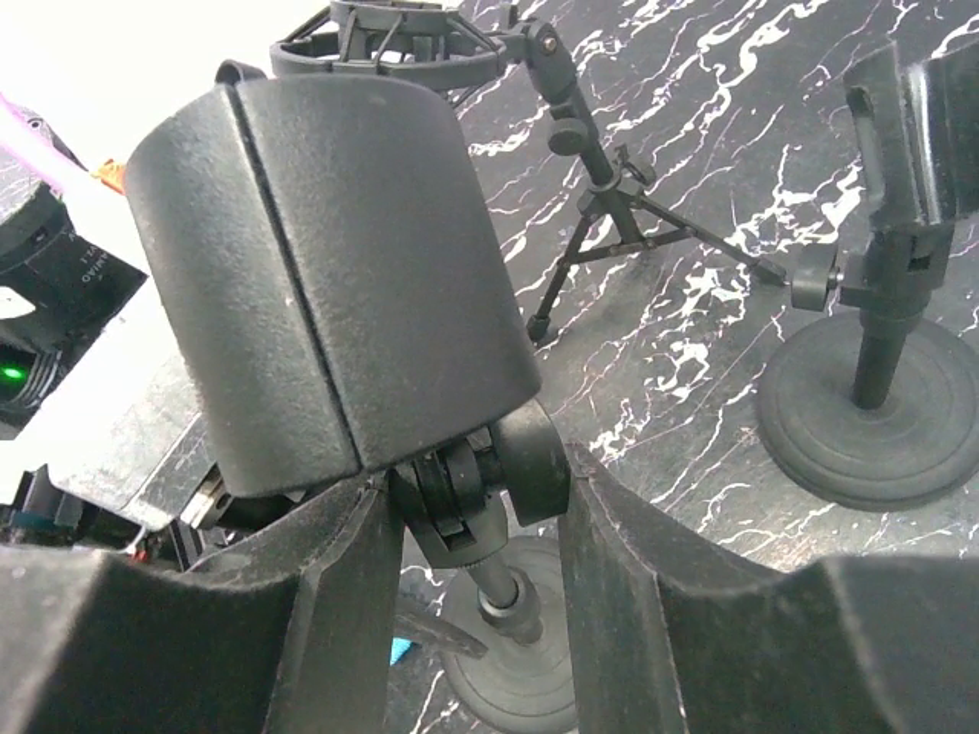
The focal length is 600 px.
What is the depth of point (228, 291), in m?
0.091
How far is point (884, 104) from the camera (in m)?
0.149
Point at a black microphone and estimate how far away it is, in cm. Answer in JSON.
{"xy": [329, 276], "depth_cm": 9.1}
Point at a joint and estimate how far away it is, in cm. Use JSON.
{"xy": [513, 459], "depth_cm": 12.5}
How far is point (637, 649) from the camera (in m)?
0.064
